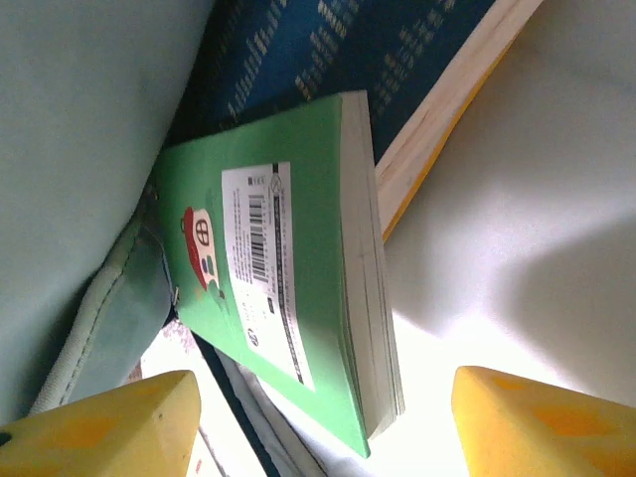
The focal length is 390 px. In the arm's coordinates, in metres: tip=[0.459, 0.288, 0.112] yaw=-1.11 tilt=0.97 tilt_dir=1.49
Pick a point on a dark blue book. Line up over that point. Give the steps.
Dark blue book: pixel (397, 51)
Spot straight below the gripper: (337, 382)
Offset right in the image ≈ 0.016 m
Offset up in the image ≈ 0.077 m
Image right, in the arm's axes = (cos(yaw), sin(yaw)) = (cos(-1.11), sin(-1.11)) = (0.445, -0.896)
Image up, in the arm's axes = (-sin(yaw), cos(yaw)) = (0.896, 0.445)
Move = offset right × image right + offset up × image up = 0.016 × (0.445, -0.896) + 0.077 × (0.896, 0.445) = (0.076, 0.020) m
New position = tip + move = (0.459, 0.288) + (0.076, 0.020) = (0.535, 0.308) m
Length of the move = √(0.076² + 0.020²) = 0.079 m
Lined up before moving (within 0.02 m)? 0.079 ≥ 0.02, so no
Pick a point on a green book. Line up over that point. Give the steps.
Green book: pixel (289, 269)
Spot straight below the gripper: (337, 382)
Offset right in the image ≈ -0.012 m
Offset up in the image ≈ 0.027 m
Image right, in the arm's axes = (cos(yaw), sin(yaw)) = (cos(-1.11), sin(-1.11)) = (0.445, -0.896)
Image up, in the arm's axes = (-sin(yaw), cos(yaw)) = (0.896, 0.445)
Move = offset right × image right + offset up × image up = -0.012 × (0.445, -0.896) + 0.027 × (0.896, 0.445) = (0.019, 0.023) m
New position = tip + move = (0.459, 0.288) + (0.019, 0.023) = (0.478, 0.311) m
Length of the move = √(0.019² + 0.023²) = 0.030 m
Lined up before moving (within 0.02 m)? 0.030 ≥ 0.02, so no
